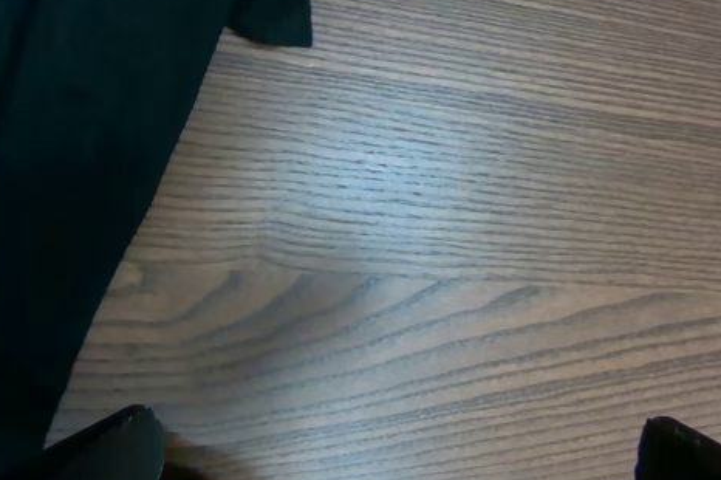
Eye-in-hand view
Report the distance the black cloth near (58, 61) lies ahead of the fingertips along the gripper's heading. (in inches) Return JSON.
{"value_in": 4.8}
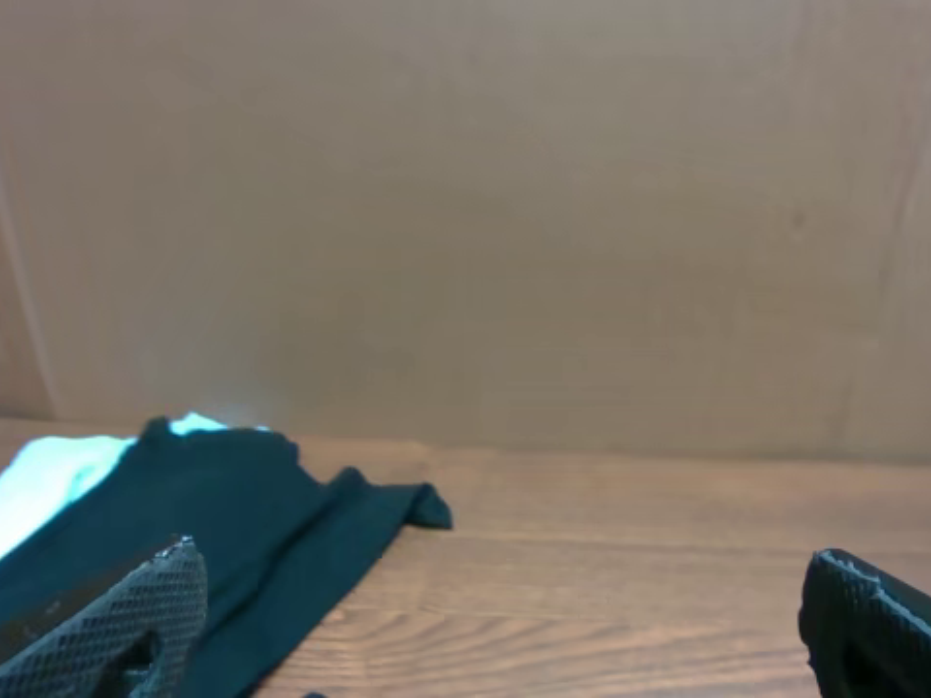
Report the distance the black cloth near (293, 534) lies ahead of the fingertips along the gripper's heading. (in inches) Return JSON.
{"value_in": 10.7}
